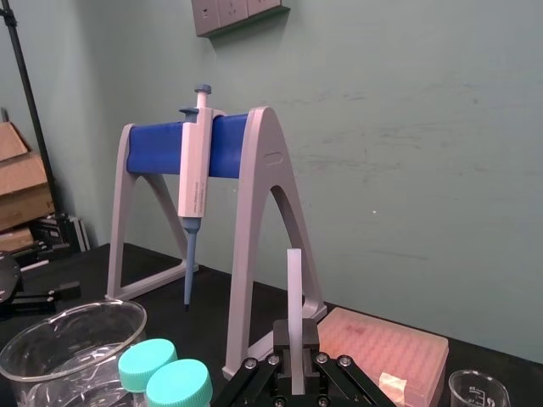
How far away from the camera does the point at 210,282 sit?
57.0cm

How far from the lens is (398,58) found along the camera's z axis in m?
0.59

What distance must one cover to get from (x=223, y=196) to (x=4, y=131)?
123.2 centimetres

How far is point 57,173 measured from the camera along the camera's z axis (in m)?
1.65

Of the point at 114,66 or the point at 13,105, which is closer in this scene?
the point at 114,66

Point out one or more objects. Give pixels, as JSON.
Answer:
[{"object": "rod", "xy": [295, 287]}]

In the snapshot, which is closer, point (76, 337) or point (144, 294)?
point (76, 337)

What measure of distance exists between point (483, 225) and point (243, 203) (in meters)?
0.47

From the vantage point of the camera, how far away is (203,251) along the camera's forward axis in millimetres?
1055

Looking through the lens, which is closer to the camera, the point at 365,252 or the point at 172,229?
the point at 172,229

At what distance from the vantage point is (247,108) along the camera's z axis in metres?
0.83

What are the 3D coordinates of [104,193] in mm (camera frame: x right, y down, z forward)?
(-716, -64, 1399)

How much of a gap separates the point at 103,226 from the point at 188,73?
2.929ft

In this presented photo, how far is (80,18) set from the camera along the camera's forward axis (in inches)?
46.66

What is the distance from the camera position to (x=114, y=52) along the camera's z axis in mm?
1114

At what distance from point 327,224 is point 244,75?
1.343 feet

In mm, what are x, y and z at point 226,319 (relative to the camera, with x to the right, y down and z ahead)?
(-66, 152, 459)

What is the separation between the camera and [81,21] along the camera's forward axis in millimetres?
1188
